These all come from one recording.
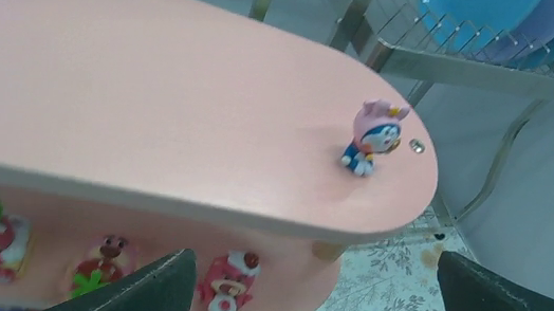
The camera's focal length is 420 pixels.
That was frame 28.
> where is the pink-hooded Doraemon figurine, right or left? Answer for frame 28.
right
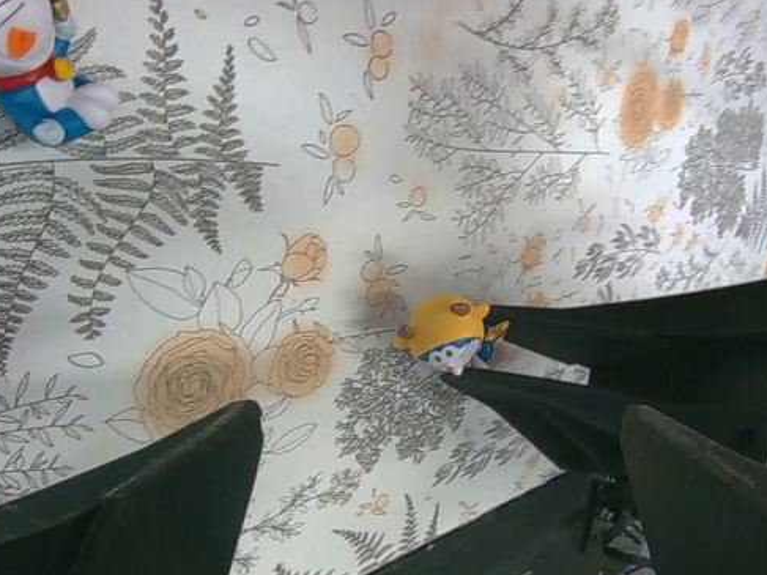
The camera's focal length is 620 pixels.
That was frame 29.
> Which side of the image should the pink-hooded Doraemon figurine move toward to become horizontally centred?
right
